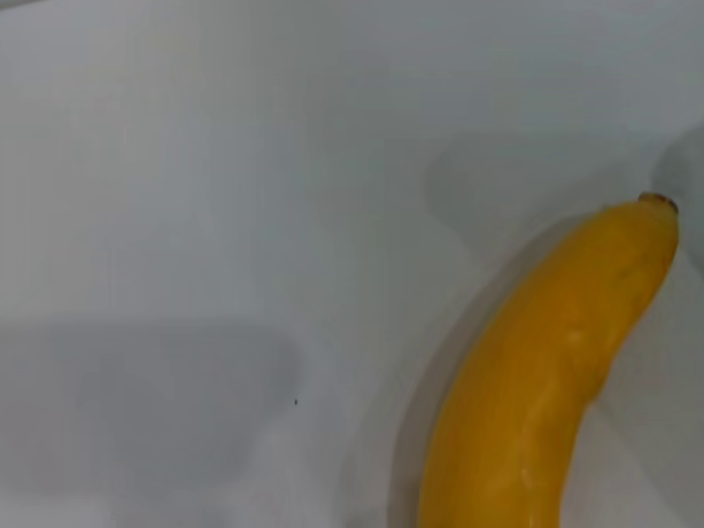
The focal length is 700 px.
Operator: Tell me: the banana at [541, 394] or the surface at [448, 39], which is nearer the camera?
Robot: That would be the banana at [541, 394].
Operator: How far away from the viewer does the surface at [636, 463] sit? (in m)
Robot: Maybe 0.268 m.
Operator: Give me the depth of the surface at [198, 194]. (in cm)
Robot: Roughly 28.2 cm.
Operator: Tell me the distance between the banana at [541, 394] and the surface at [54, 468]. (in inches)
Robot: 6.6 in or so.
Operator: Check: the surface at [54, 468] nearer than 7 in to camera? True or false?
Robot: false
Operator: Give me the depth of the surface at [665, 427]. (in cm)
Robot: Somewhere near 27.4 cm.
